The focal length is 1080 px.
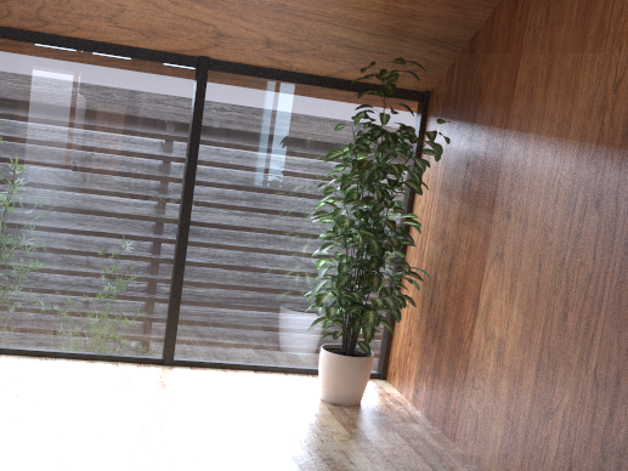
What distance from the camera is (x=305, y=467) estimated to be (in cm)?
427

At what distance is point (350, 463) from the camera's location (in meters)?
4.39

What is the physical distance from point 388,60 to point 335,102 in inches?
14.6

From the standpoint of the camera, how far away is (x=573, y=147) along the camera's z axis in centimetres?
407

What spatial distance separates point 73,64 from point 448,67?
1.82 meters

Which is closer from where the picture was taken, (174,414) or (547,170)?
(547,170)

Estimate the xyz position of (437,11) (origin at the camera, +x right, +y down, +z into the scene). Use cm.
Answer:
(57, -102, 495)

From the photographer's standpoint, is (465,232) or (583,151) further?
(465,232)

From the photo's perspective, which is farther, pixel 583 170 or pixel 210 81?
pixel 210 81

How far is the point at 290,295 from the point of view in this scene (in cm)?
564

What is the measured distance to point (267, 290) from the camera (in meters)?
5.61

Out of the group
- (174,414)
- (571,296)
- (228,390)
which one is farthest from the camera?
(228,390)

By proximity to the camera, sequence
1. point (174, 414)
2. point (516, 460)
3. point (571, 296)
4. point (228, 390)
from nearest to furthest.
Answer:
point (571, 296)
point (516, 460)
point (174, 414)
point (228, 390)

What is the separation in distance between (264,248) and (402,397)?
1050 mm

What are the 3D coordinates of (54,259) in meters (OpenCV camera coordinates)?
(-1.26, 0.12, 5.32)

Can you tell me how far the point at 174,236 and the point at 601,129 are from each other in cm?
237

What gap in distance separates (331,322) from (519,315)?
61.5 inches

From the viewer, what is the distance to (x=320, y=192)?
5.59 m

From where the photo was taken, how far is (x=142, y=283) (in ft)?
17.9

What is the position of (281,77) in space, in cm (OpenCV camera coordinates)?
(-16, -79, 542)

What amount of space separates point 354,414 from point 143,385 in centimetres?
100

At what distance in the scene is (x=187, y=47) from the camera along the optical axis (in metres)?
5.24

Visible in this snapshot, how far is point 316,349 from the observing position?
18.8ft
